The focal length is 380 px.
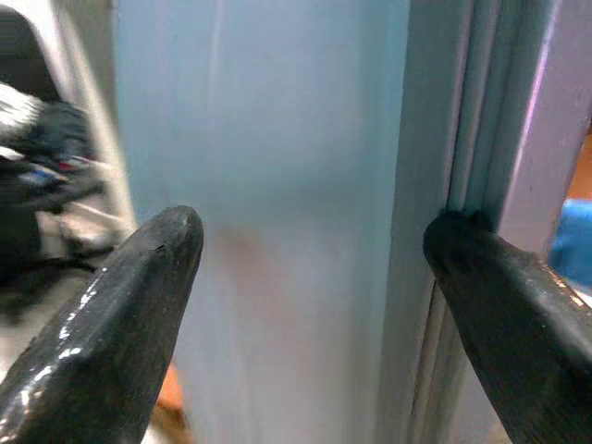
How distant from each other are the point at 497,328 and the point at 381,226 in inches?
1.88

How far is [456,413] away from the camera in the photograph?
0.394 ft

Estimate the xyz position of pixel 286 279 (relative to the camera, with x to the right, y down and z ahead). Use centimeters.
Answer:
(-0.4, 2.3, 13.8)

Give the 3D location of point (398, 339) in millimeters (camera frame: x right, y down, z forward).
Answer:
(34, 40, 122)

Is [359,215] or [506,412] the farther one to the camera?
[359,215]

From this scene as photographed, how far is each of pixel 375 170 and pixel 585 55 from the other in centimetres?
5.3

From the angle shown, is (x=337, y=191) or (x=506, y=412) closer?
(x=506, y=412)

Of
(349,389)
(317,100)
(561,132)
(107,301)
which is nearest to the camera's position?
(107,301)

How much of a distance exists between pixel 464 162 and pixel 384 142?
0.022 metres

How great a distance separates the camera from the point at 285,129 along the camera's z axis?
11.6 cm

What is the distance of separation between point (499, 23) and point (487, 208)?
0.042 m

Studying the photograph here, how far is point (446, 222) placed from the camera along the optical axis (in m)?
0.091

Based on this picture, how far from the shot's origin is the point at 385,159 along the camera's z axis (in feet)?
0.345

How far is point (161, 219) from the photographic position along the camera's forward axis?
9.0cm

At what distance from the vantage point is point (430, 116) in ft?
0.294

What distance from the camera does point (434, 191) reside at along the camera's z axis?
9.7 centimetres

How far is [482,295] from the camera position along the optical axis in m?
0.076

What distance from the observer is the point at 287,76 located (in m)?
0.111

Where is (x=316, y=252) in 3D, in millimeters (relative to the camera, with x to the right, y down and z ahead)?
(7, 12, 129)

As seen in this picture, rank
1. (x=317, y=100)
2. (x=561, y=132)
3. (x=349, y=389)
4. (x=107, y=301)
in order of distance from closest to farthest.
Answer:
(x=107, y=301) < (x=561, y=132) < (x=317, y=100) < (x=349, y=389)

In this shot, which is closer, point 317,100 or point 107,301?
point 107,301

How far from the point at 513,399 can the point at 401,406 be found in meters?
0.076

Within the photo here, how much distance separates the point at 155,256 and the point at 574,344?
2.82 inches
